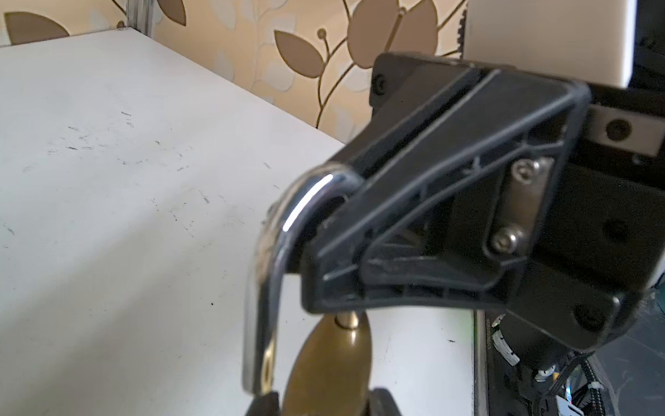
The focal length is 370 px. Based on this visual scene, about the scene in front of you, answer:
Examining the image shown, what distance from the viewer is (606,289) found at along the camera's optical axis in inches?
4.18

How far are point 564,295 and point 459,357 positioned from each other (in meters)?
0.313

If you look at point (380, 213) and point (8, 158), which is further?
point (8, 158)

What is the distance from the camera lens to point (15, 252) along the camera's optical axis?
0.977 feet

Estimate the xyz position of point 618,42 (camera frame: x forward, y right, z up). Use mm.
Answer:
(101, 77, 42)

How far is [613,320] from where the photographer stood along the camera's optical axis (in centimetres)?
11.2

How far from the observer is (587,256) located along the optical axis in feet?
0.363

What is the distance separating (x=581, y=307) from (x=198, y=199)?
0.383 m

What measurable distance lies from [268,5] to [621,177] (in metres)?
0.664

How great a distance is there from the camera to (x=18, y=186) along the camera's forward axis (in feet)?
1.126

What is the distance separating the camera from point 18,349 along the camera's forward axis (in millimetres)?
251

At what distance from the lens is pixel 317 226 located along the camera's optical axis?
0.271 feet

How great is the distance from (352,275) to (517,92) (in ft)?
0.202

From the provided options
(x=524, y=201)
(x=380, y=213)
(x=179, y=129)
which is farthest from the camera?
(x=179, y=129)

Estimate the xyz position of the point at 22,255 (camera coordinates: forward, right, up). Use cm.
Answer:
(29.9, -25.4, -3.6)

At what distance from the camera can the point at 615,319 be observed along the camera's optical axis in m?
0.112

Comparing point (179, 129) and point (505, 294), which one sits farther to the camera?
point (179, 129)

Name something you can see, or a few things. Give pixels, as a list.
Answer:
- shackle [270,280]
